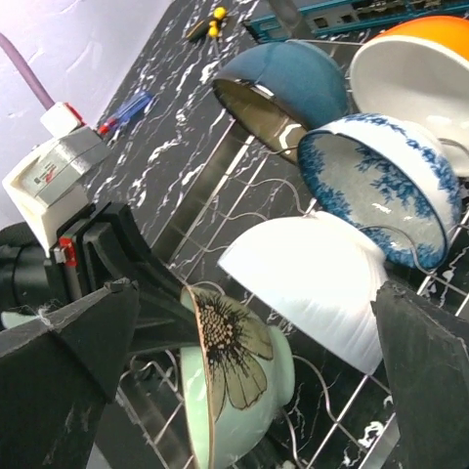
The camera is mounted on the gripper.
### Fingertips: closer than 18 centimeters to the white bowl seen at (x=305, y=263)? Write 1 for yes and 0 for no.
1

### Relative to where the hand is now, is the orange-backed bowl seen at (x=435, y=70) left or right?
right

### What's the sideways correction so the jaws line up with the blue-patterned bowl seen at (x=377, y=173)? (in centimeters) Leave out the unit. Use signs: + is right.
8.5

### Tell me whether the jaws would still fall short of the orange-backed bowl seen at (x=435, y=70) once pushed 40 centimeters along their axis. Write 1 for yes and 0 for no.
0

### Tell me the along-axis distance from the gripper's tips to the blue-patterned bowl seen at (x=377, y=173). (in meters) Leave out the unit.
0.157

